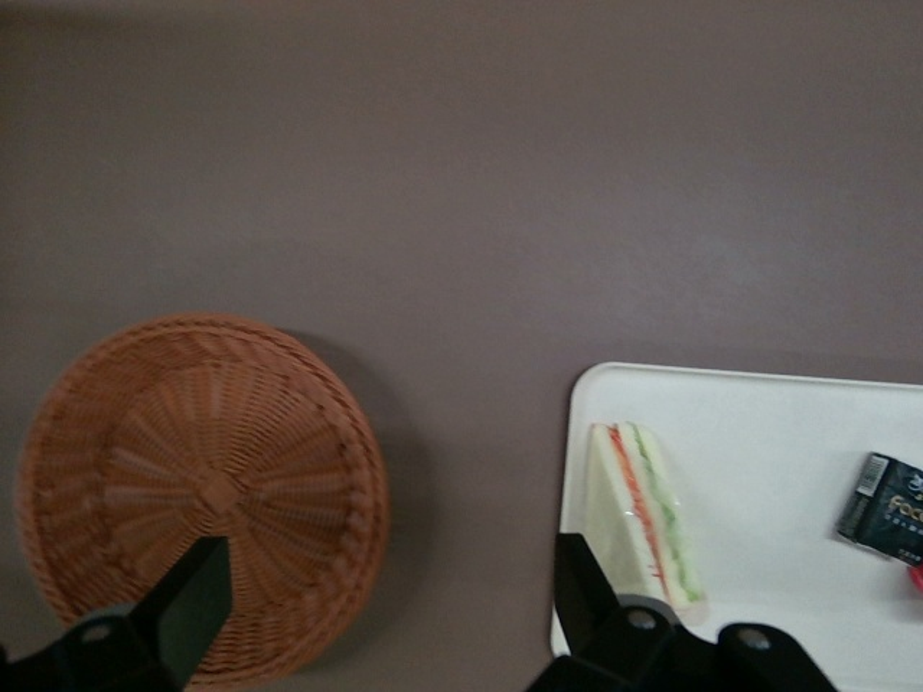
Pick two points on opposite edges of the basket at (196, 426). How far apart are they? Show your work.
Physical span ≈ 29.1 cm
Edges: (40, 410), (374, 581)
Span in pixels = sqrt((374 - 40)^2 + (581 - 410)^2) = 375 px
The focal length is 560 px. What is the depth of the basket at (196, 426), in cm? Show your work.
Distance = focal length * physical span / span in pixels = 560 * 29.1 / 375 = 43.5 cm
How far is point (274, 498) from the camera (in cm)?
46.4
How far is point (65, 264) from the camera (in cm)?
48.6
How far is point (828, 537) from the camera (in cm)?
45.6
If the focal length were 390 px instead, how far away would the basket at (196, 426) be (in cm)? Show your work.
Distance = focal length * physical span / span in pixels = 390 * 29.1 / 375 = 30.3 cm
